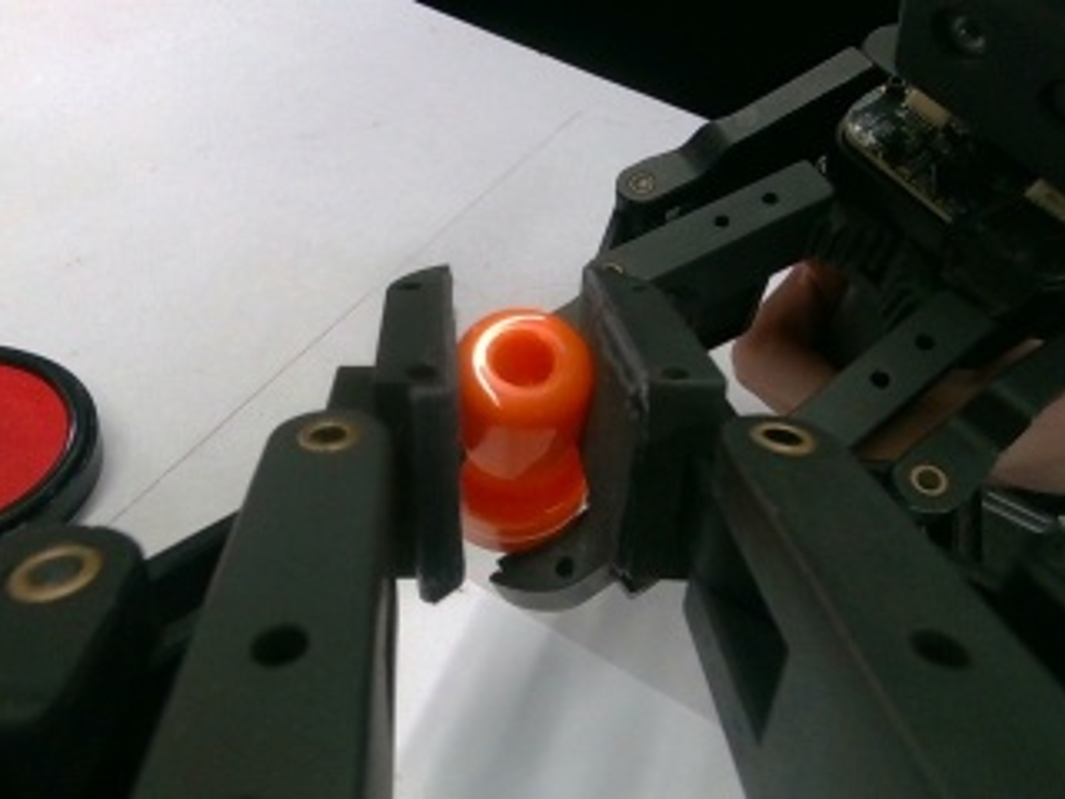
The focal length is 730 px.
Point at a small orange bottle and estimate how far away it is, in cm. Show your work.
Position in the image: (527, 364)
Endpoints: (525, 311), (525, 547)
Apparent size = 547 - 311 = 236 px
Actual size ≈ 3.4 cm
Distance from the camera = focal length * actual size / apparent size = 730 * 3.4 / 236 = 10.5 cm
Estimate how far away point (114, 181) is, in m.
0.284
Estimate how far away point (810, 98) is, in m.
0.138
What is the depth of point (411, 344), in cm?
8.6
